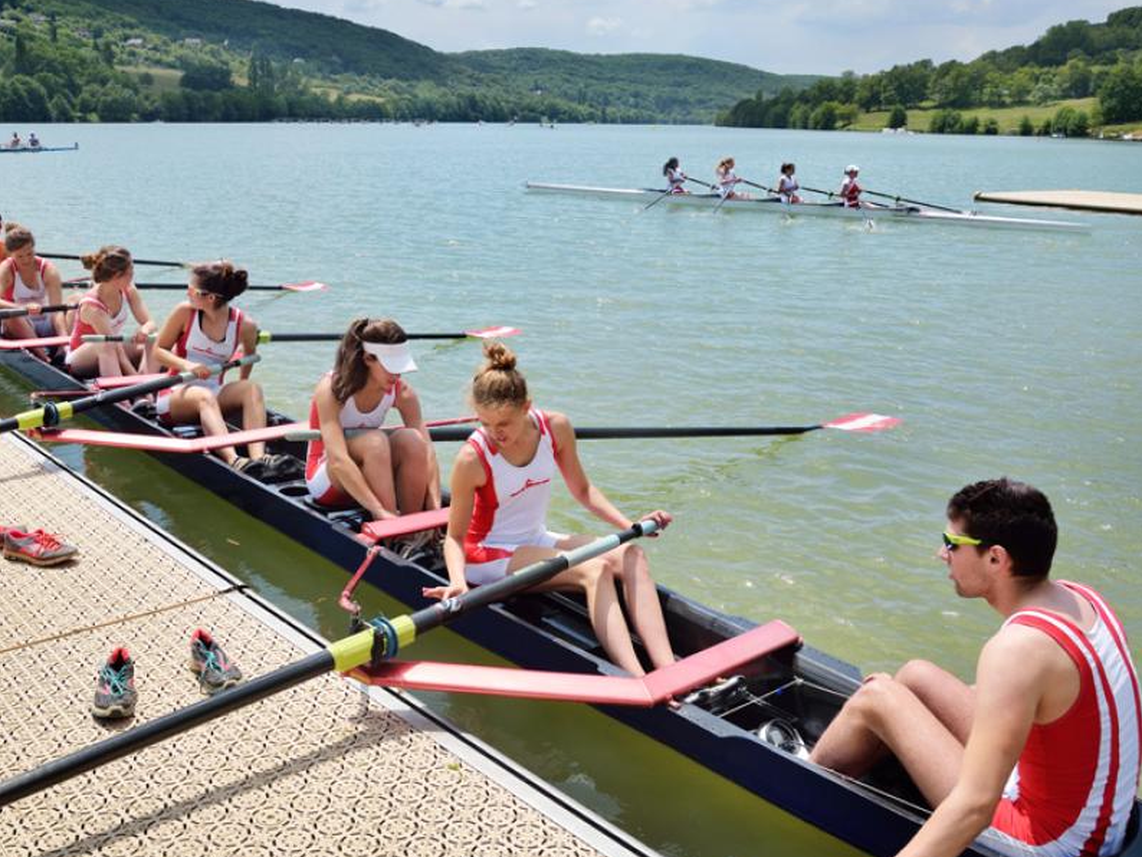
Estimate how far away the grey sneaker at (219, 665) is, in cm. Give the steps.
Opposite edges: (194, 630), (237, 683)
True span across the view ≈ 30.2 cm
Apparent span = √((237 − 194)² + (683 − 630)²) = 68 px
Focal length ≈ 1030 px
Depth = focal length × true span ÷ apparent span = 1030 × 30.2 ÷ 68 = 457.4 cm
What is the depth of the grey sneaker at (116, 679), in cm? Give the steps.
Opposite edges: (122, 646), (111, 722)
True span across the view ≈ 31.9 cm
Apparent span = √((122 − 111)² + (722 − 646)²) = 77 px
Depth = focal length × true span ÷ apparent span = 1030 × 31.9 ÷ 77 = 426.7 cm
